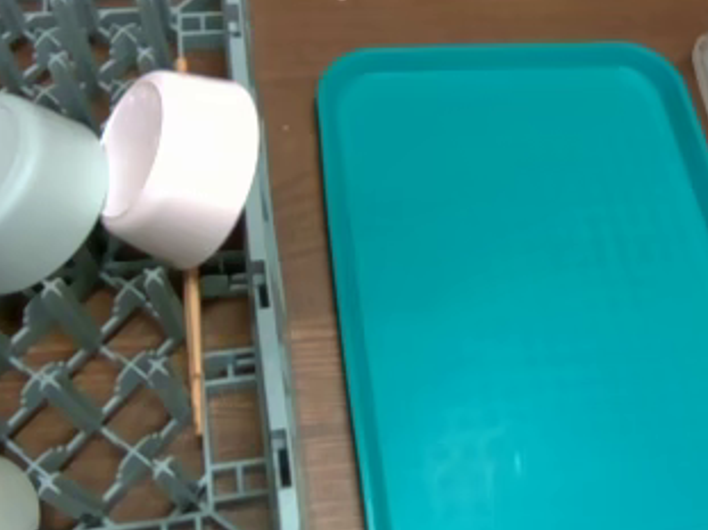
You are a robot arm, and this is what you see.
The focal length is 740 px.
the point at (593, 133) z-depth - 0.583 metres
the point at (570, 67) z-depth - 0.611 metres
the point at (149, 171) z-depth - 0.409 metres
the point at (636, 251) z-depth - 0.533 metres
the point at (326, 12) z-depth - 0.633 metres
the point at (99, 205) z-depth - 0.440 metres
